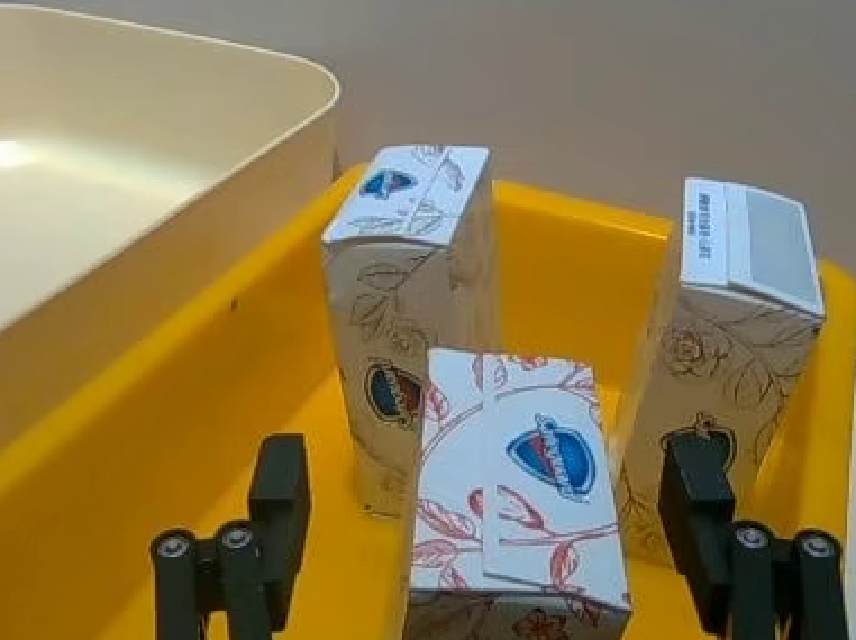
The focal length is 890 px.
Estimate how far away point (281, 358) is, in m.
0.296
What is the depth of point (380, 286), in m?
0.226
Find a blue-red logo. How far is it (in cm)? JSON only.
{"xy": [556, 454], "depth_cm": 15.8}
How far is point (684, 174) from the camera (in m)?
0.362
